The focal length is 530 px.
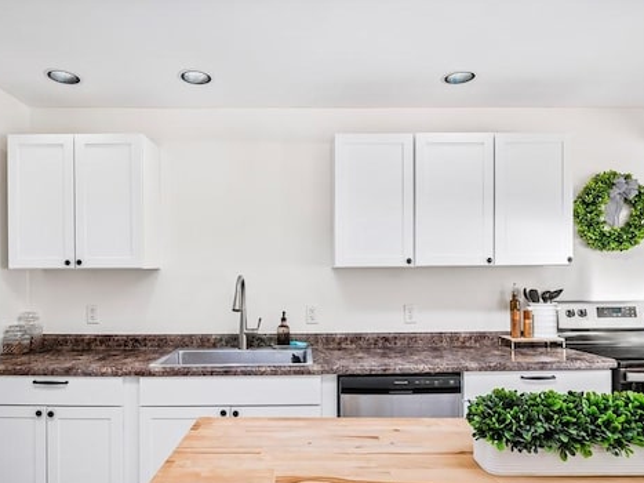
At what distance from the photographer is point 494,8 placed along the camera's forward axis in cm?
210

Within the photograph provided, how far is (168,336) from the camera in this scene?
10.6 ft

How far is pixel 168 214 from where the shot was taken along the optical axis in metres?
3.28

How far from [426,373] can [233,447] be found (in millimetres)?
1464

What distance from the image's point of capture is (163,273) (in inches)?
129

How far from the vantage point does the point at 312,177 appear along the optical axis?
10.9 feet

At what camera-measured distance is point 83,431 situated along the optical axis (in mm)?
2569

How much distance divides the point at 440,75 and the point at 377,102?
0.51m

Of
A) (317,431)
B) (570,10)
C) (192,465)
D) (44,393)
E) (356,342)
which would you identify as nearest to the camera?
(192,465)

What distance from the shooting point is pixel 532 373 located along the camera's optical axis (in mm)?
2663

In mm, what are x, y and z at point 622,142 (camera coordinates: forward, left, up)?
(3424, -1900, 623)

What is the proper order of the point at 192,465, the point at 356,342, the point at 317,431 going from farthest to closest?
the point at 356,342
the point at 317,431
the point at 192,465

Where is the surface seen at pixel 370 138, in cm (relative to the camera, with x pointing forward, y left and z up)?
(300, -27, 57)

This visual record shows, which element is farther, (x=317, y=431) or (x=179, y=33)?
(x=179, y=33)

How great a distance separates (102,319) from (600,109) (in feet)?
11.1

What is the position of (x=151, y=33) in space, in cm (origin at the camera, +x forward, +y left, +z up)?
(228, 73, 89)

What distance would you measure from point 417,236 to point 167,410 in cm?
160

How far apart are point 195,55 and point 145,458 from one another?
1.94 m

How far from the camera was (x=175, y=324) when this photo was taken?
3259mm

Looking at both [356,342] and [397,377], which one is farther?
[356,342]

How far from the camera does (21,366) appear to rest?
2.56 m

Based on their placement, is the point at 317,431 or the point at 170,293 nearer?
the point at 317,431

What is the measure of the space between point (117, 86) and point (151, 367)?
1.53m
